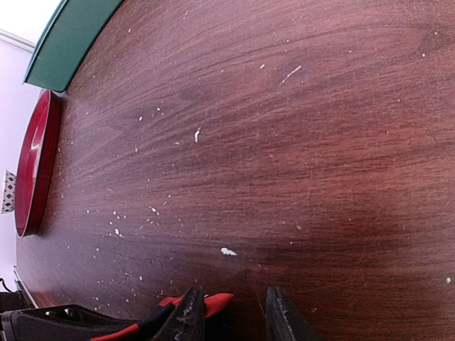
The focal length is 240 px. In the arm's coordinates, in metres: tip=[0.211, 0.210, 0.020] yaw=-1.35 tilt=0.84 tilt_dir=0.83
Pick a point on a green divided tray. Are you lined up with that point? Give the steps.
Green divided tray: pixel (76, 23)
Going straight down, the gripper lands at: (251, 290)
Error right in the image ≈ -0.251 m
Error up in the image ≈ 0.320 m
Image right, in the arm's axes = (cos(yaw), sin(yaw)) = (cos(-1.35), sin(-1.35)) = (0.219, -0.976)
Image up, in the arm's axes = (-sin(yaw), cos(yaw)) = (0.976, 0.219)
Move = error right × image right + error up × image up = -0.251 × (0.219, -0.976) + 0.320 × (0.976, 0.219) = (0.257, 0.315) m
New position = tip + move = (0.211, 0.210) + (0.257, 0.315) = (0.468, 0.525) m
Distance to move = √(0.257² + 0.315²) = 0.407 m
Lined up (within 0.02 m)? 0.407 ≥ 0.02, so no
